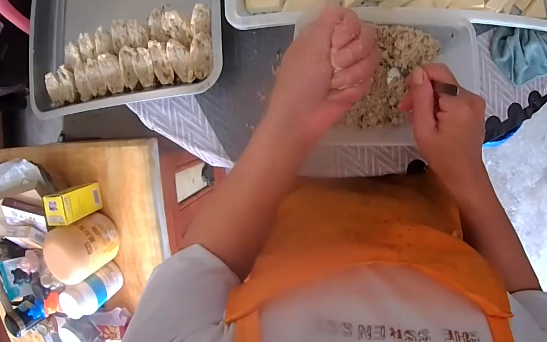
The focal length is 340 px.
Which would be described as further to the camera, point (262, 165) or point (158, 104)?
point (158, 104)

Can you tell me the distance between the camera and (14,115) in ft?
3.849

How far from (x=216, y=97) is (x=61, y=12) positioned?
32.8cm

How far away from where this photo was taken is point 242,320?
215 millimetres

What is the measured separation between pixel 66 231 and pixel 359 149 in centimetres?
51.7

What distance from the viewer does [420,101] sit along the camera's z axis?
0.286m

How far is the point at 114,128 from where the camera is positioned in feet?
4.019

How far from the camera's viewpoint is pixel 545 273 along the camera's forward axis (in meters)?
1.045

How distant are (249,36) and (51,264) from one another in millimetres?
526

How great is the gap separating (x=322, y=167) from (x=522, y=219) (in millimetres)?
1057

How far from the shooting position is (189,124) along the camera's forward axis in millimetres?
452

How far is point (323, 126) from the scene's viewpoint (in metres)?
0.296

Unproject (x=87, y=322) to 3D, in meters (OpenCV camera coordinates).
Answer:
(-0.453, 0.355, 0.666)

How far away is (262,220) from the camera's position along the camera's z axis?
337 millimetres

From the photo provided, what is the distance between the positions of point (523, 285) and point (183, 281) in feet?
1.237

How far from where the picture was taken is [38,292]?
22.73 inches

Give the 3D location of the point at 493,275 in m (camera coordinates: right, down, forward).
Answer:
(0.181, 0.089, 0.231)

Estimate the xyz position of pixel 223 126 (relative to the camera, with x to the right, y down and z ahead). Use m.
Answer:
(-0.067, -0.059, 0.451)

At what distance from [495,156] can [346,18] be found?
3.362 ft
